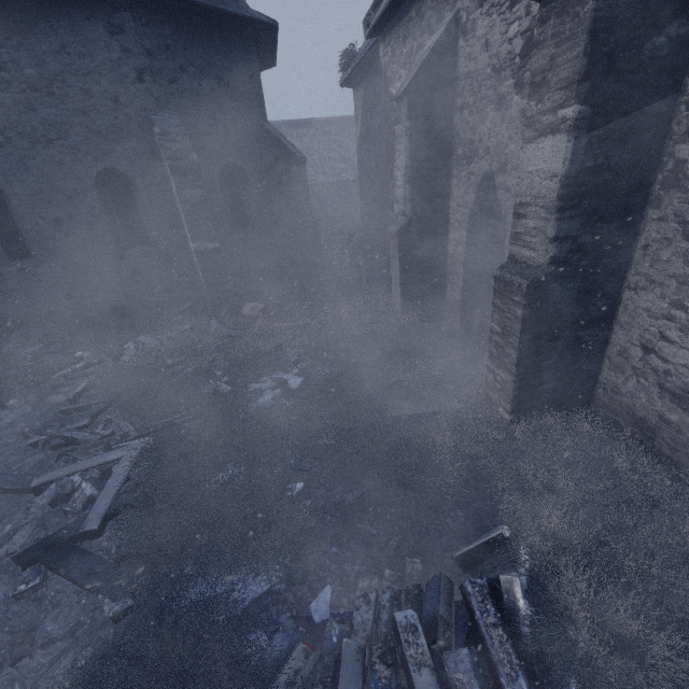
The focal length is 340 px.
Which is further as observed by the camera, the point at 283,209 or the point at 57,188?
the point at 283,209

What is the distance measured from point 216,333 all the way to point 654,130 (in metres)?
7.80

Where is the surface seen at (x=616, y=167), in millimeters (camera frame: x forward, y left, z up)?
(3295, -2600, 1694)

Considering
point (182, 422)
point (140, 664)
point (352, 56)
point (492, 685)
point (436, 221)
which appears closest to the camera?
point (492, 685)

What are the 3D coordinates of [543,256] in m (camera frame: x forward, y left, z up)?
(3.60, -2.07, 0.92)

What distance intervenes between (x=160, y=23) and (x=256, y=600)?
36.7 feet

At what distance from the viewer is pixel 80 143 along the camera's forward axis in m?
8.08

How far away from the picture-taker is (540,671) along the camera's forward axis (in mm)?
2568

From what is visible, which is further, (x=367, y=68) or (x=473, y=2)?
(x=367, y=68)

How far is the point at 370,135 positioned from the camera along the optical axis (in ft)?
45.5

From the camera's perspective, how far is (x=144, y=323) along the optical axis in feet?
31.1

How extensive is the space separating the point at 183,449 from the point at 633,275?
5993 millimetres

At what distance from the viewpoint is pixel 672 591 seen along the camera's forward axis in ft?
9.16

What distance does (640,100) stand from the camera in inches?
121

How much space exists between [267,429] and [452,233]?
5631mm

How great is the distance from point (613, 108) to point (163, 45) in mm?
9455

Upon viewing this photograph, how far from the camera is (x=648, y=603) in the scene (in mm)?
2664

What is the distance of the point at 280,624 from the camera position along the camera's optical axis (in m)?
3.05

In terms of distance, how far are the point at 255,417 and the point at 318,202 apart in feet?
109

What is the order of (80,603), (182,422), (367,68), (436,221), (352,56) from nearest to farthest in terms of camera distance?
(80,603), (182,422), (436,221), (367,68), (352,56)

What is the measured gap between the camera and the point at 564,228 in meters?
3.47

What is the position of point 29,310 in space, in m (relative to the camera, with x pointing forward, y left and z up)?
(9.34, 8.54, 0.92)

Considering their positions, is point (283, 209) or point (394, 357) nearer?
point (394, 357)
